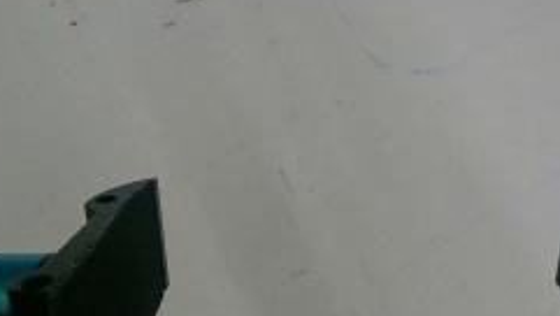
how far is it the surface at (335, 182) to the surface at (505, 115)
Measure in centimeters. Answer: The 3D distance between the surface at (335, 182) and the surface at (505, 115) comes to 9.3 cm.
distance from camera to the surface at (345, 152)? Measure in centimeters. Answer: The image puts the surface at (345, 152) at a depth of 23.1 cm.
10 cm — is the surface at (458, 242) closer than that to the camera? Reply YES or NO. Answer: NO
Let me know the depth of the surface at (379, 56). Measure in centimeters. Answer: The surface at (379, 56) appears at a camera distance of 24.2 cm.
